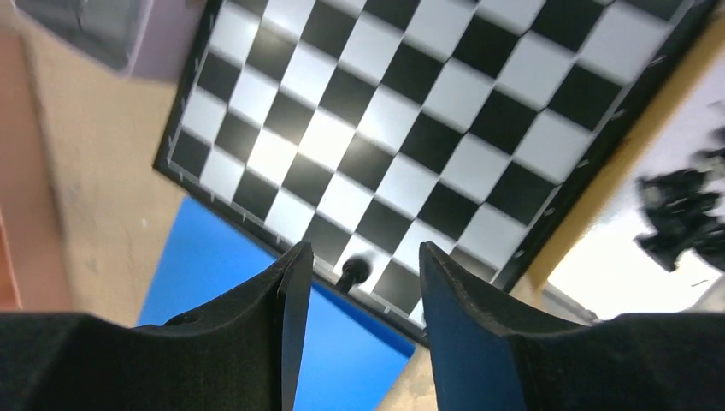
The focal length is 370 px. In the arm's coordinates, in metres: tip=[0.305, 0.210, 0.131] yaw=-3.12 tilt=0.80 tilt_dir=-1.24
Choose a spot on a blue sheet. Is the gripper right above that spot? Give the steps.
Blue sheet: at (356, 354)
Where the gripper would land: (413, 213)
Offset right in the image ≈ -0.042 m
Offset up in the image ≈ -0.110 m
Image right, in the arm's axes = (cos(yaw), sin(yaw)) = (cos(-3.12), sin(-3.12)) = (-1.000, -0.022)
Image up, in the arm's axes = (-sin(yaw), cos(yaw)) = (0.022, -1.000)
Move = offset right × image right + offset up × image up = -0.042 × (-1.000, -0.022) + (-0.110) × (0.022, -1.000) = (0.040, 0.111) m
Goal = tip + move = (0.305, 0.210) + (0.040, 0.111) = (0.345, 0.321) m
Length of the move = √(0.040² + 0.111²) = 0.118 m
Lined up (within 0.02 m)? 0.118 ≥ 0.02, so no
